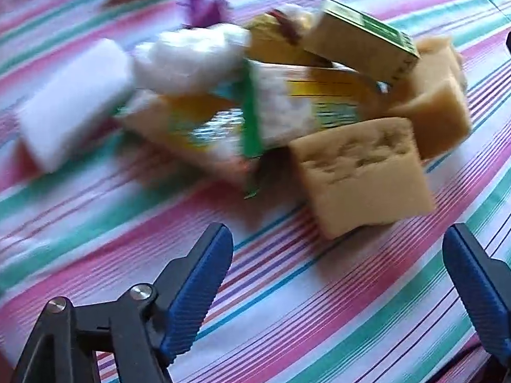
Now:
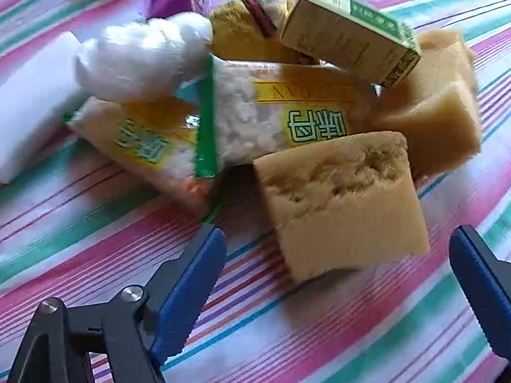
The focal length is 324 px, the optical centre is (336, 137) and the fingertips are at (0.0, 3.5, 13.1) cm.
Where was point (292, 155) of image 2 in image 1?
[323, 136]
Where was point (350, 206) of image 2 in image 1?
[372, 174]
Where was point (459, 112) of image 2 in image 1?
[452, 101]
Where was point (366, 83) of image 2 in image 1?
[374, 81]
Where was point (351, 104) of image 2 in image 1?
[363, 98]
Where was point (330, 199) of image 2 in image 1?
[356, 169]
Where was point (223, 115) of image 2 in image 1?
[263, 106]
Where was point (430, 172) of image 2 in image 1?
[430, 155]
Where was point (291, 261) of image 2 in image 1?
[326, 222]
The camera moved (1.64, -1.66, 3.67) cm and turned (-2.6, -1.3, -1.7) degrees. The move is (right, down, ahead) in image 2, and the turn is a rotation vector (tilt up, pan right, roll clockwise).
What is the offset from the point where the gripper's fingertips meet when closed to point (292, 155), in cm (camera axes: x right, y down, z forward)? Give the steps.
In image 1: (323, 136)
Lens distortion: small
Without the rotation = (323, 136) rotated by (2.6, 1.3, 1.7) degrees = (331, 121)
Shift in x = 331 − 292 = 39 px
Pixels from centre = 331 − 336 = -5 px
Depth = (focal length × move right − pixels from centre × move ahead) ÷ shift = (324 × 1.64 − (-5) × 3.67) ÷ 39 = (531.36 − (-18.35)) ÷ 39 = 549.71 ÷ 39 = 14.1 cm
Right of the camera = (x − centre x) × depth ÷ focal length = (292 − 336) × 14.1 ÷ 324 = -1.9 cm
Down from the camera = (y − centre y) × depth ÷ focal length = (155 − 137) × 14.1 ÷ 324 = 0.8 cm
Offset = (right, down, depth) − fingertips = (-1.9, 0.8, 14.1) − (0.0, 3.5, 13.1) = (-1.9, -2.7, 1.0) cm
If I closed now, would that point be between the fingertips? no
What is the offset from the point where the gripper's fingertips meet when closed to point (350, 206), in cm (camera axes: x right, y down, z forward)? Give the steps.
In image 1: (372, 174)
Lens distortion: small
Without the rotation = (372, 174) rotated by (2.6, 1.3, 1.7) degrees = (378, 160)
Shift in y = 160 − 206 = -46 px
Pixels from centre = 160 − 137 = 23 px
Depth = (focal length × move down − pixels from centre × move ahead) ÷ shift = (324 × (-1.66) − 23 × 3.67) ÷ (-46) = (-537.84 − 84.41) ÷ (-46) = -622.25 ÷ (-46) = 13.5 cm
Right of the camera = (x − centre x) × depth ÷ focal length = (350 − 336) × 13.5 ÷ 324 = 0.6 cm
Down from the camera = (y − centre y) × depth ÷ focal length = (206 − 137) × 13.5 ÷ 324 = 2.9 cm
Offset = (right, down, depth) − fingertips = (0.6, 2.9, 13.5) − (0.0, 3.5, 13.1) = (0.6, -0.6, 0.4) cm
If I closed now, would that point be between the fingertips? maybe
